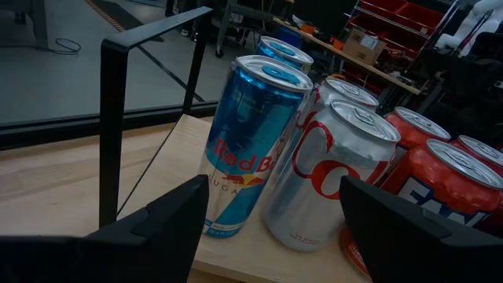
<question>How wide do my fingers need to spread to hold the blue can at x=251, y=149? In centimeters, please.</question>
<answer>4.8</answer>
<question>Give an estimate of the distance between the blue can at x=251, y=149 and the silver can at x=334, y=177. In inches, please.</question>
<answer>2.4</answer>
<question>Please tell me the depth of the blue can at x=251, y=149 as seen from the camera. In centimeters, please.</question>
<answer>16.0</answer>
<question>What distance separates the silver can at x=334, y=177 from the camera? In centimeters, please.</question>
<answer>17.5</answer>
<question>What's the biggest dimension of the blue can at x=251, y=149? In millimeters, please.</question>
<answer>142</answer>
